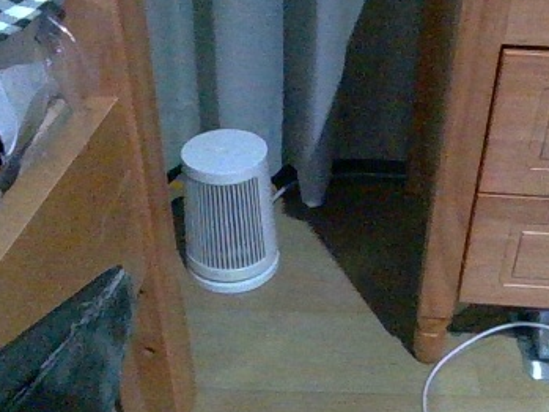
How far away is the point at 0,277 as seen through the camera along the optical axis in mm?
297

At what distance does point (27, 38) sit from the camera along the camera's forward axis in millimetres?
382

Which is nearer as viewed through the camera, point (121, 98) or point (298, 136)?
point (121, 98)

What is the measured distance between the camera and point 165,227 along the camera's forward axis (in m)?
0.561

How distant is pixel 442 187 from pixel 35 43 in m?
0.378

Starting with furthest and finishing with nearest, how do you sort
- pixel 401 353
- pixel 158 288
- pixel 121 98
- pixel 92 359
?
pixel 401 353 > pixel 158 288 > pixel 121 98 > pixel 92 359

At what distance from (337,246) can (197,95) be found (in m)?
0.315

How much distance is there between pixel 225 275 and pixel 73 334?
0.814 metres

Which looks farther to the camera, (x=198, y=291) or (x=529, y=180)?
(x=198, y=291)

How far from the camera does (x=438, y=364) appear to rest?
2.551ft

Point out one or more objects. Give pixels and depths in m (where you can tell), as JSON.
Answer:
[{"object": "floor", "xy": [326, 408], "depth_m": 0.740}, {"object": "white ribbed canister", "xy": [228, 208], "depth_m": 0.832}, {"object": "white cable", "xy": [515, 408]}]

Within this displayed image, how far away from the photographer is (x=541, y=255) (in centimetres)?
62.2

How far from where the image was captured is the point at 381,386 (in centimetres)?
76.2

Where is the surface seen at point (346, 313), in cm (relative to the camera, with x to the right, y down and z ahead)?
(10.0, 14.6, 86.4)

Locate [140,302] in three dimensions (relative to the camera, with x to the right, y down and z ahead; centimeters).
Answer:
(-11.6, 8.4, 56.7)

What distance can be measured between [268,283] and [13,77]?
59.4 centimetres

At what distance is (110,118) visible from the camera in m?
0.432

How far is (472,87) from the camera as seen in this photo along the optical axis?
1.727 ft
